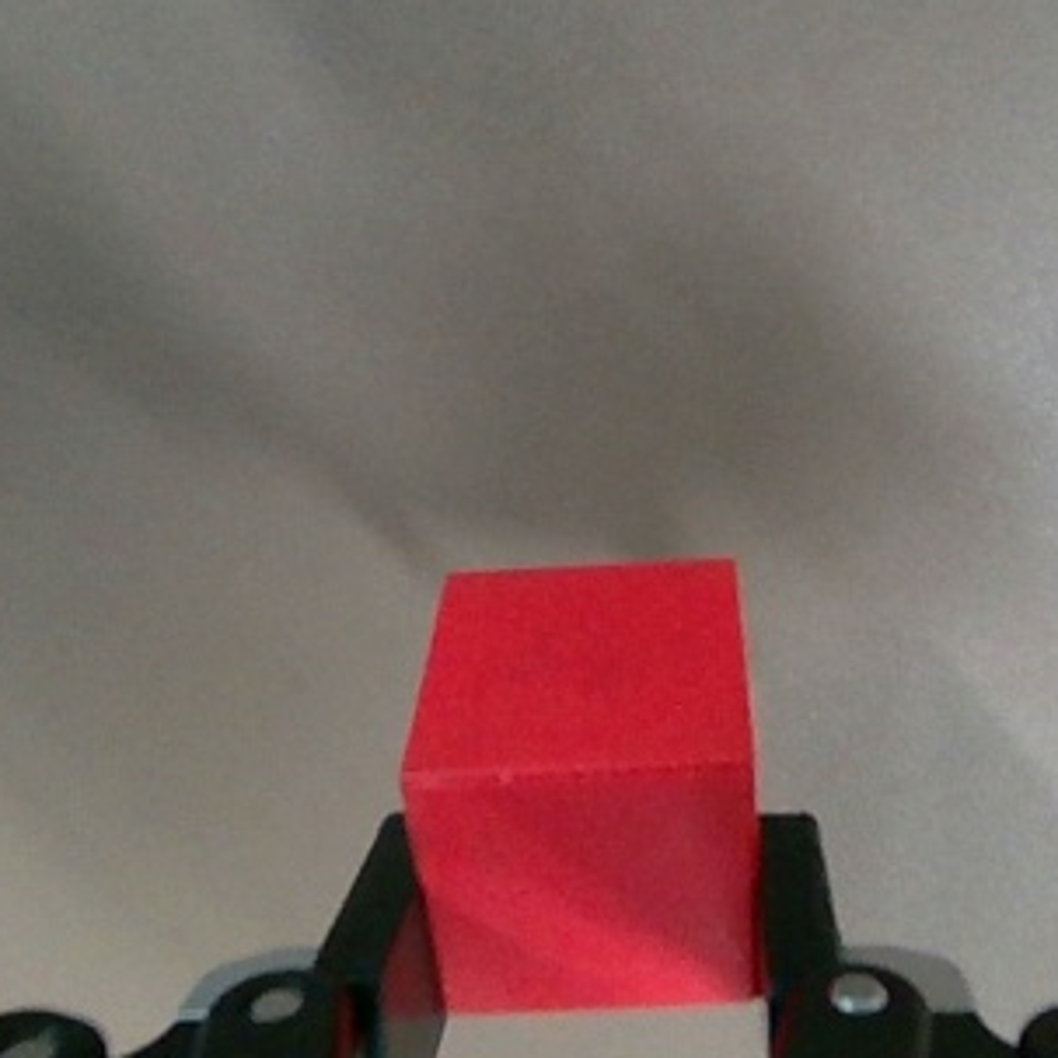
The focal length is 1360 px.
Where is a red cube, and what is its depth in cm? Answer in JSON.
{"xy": [577, 769], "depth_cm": 12.7}
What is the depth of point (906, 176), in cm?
20.0
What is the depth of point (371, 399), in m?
0.227
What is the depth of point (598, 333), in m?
0.215
